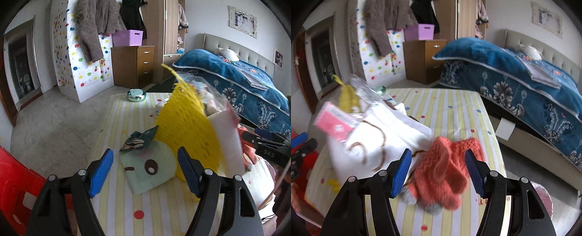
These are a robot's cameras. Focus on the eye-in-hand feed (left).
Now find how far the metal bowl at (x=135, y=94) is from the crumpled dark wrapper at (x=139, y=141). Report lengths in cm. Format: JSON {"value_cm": 21.9}
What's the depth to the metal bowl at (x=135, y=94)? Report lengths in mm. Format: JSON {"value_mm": 367}
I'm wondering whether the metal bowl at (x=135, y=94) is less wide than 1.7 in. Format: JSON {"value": false}
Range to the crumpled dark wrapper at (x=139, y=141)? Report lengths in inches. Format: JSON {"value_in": 7.4}
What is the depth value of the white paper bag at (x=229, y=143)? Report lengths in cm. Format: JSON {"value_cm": 11.3}
